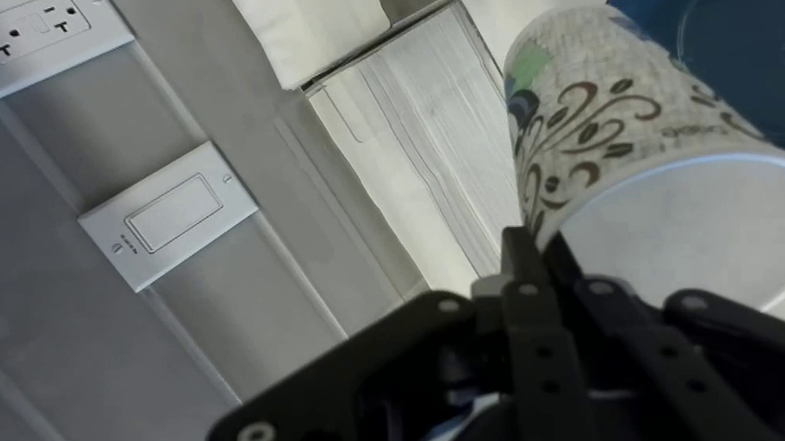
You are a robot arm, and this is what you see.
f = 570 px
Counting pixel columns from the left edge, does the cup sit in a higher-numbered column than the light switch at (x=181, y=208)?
yes

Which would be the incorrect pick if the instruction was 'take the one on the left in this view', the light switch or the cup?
the cup

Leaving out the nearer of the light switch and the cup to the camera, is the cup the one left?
no

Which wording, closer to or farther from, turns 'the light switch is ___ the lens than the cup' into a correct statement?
farther from

